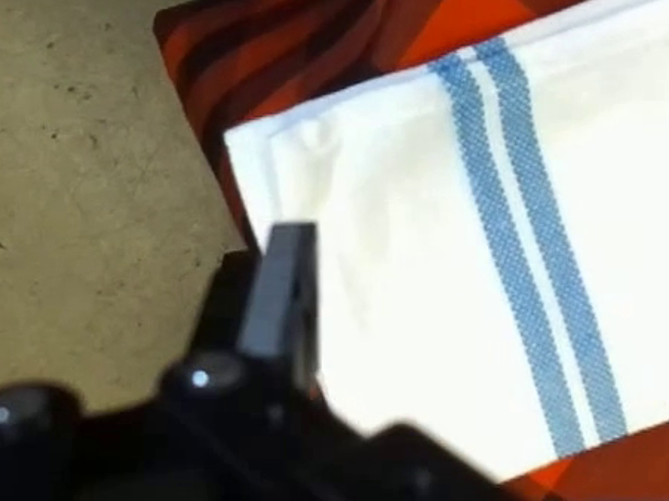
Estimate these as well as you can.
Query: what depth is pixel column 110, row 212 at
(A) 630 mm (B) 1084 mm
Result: (B) 1084 mm
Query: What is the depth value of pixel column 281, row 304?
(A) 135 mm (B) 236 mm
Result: (A) 135 mm
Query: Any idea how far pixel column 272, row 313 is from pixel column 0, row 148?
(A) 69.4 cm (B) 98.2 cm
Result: (B) 98.2 cm
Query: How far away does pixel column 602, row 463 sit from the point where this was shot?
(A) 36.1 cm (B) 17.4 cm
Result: (A) 36.1 cm
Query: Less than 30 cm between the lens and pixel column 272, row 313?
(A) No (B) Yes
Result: (B) Yes
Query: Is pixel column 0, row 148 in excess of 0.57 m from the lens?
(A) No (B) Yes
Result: (B) Yes
